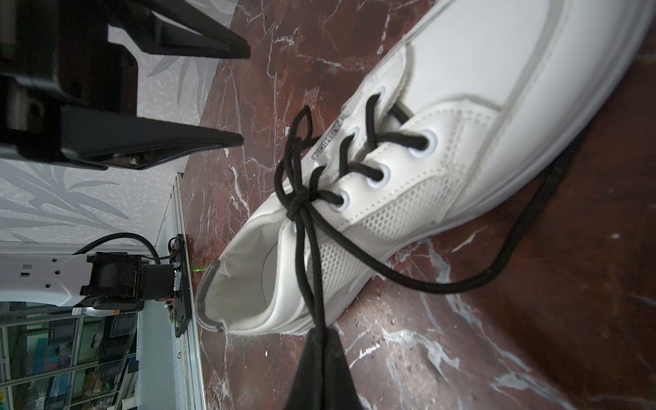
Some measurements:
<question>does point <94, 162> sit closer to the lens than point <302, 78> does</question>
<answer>Yes</answer>
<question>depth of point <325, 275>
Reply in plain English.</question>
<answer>Depth: 0.105 m.</answer>
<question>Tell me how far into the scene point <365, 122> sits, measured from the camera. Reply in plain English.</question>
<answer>Around 0.106 m.</answer>
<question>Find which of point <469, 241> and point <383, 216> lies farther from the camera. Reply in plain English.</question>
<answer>Point <469, 241> is further away.</answer>
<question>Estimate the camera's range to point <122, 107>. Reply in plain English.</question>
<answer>Close to 0.148 m.</answer>
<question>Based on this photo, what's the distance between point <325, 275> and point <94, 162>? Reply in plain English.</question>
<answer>That's roughly 0.127 m.</answer>
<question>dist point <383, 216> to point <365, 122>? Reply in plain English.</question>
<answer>The distance is about 0.042 m.</answer>
